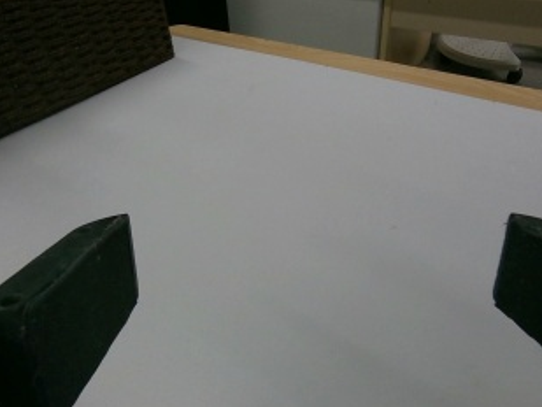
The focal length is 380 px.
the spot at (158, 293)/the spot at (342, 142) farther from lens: the spot at (342, 142)
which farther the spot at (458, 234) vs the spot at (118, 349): the spot at (458, 234)
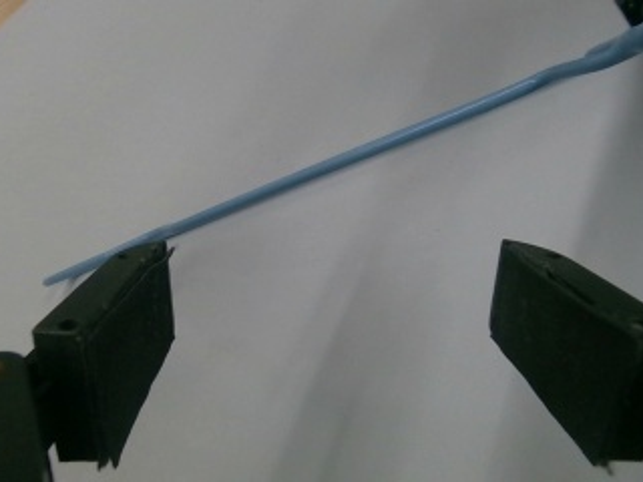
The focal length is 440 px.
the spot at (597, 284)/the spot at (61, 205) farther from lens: the spot at (61, 205)
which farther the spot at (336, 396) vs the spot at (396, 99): the spot at (396, 99)
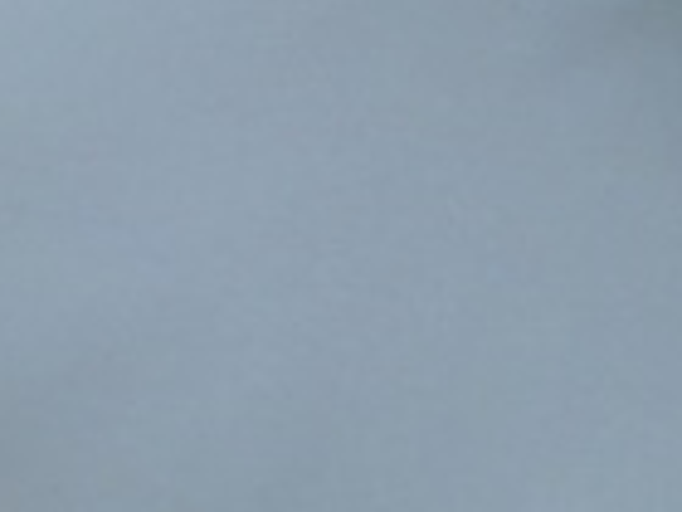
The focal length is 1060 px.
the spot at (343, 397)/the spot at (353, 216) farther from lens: the spot at (353, 216)
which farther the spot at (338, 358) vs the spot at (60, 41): the spot at (60, 41)
